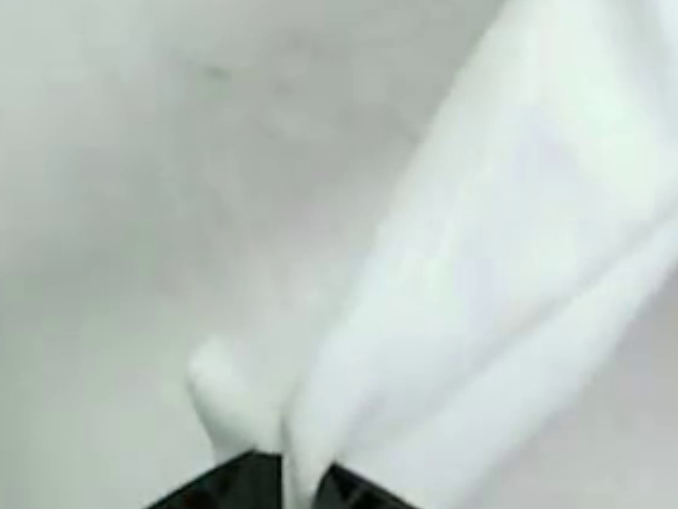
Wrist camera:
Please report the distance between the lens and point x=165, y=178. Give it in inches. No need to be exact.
Roughly 11 inches.

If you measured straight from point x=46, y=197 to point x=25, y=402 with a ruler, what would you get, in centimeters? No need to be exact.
6 centimeters or so.

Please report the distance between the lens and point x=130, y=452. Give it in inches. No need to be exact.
11 inches.

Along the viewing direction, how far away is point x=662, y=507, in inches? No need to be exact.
That's 10 inches.

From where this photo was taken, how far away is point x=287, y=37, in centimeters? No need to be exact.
It's 27 centimeters away.

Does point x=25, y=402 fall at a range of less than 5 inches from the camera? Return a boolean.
False

